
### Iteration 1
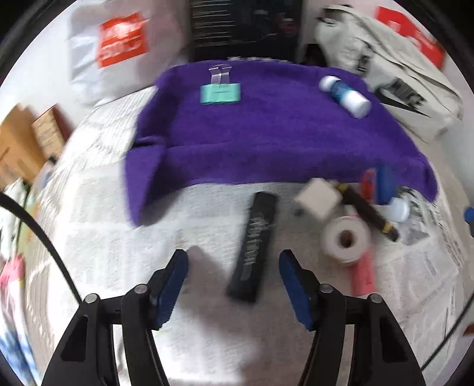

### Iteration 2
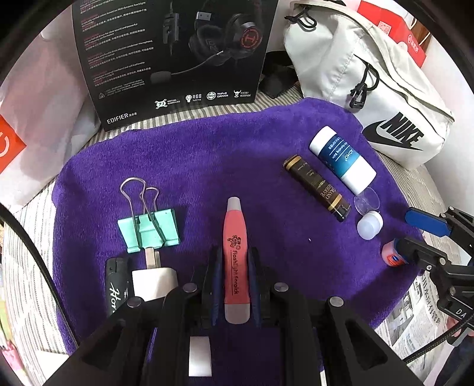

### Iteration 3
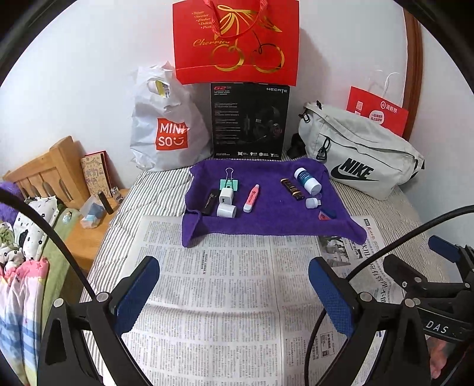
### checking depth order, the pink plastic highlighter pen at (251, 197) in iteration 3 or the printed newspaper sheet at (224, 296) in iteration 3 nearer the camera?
The printed newspaper sheet.

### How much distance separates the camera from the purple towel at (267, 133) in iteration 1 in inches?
~6.8 inches.

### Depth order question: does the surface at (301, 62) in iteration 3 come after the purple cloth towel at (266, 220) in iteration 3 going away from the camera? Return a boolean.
True

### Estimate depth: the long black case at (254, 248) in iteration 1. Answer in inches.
~4.6 inches.

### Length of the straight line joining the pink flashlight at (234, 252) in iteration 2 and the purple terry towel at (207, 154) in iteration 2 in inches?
~3.7 inches.

